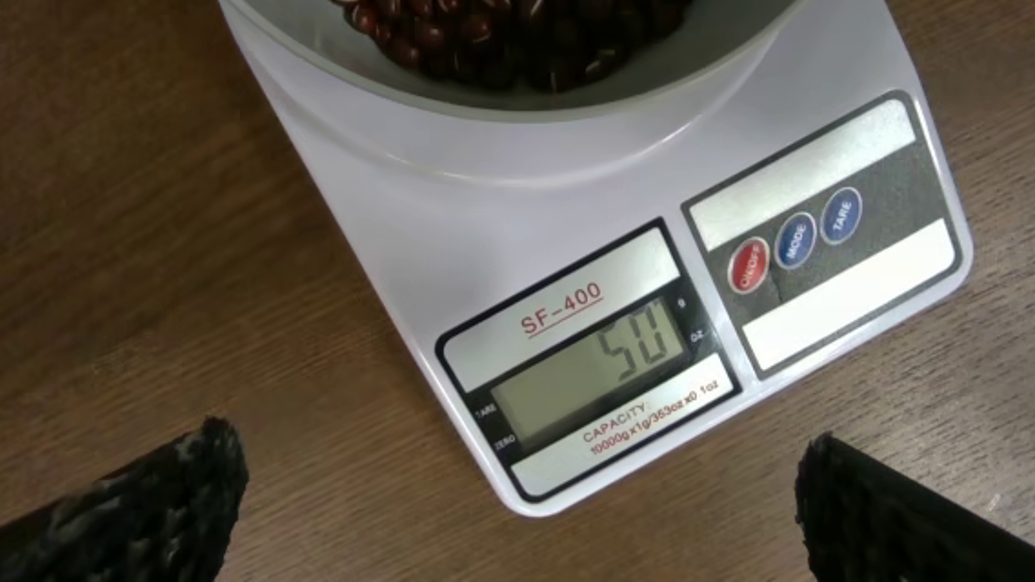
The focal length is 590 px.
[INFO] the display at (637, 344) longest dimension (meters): 0.05
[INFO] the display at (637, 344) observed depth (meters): 0.16
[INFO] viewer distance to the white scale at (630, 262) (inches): 6
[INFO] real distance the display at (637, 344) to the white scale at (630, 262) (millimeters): 23
